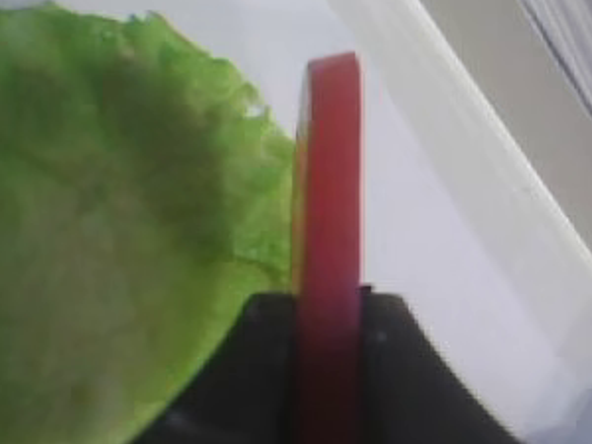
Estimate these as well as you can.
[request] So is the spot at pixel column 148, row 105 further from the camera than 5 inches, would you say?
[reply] Yes
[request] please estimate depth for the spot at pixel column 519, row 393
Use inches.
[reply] Approximately 11.7 inches
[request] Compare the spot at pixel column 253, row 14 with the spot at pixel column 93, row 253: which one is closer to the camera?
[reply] The spot at pixel column 93, row 253
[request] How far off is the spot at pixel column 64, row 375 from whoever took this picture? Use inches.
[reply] Approximately 6.9 inches
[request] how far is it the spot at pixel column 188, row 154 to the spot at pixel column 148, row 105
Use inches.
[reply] Approximately 0.5 inches
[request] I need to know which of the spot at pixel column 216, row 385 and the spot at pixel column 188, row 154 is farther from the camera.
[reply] The spot at pixel column 188, row 154
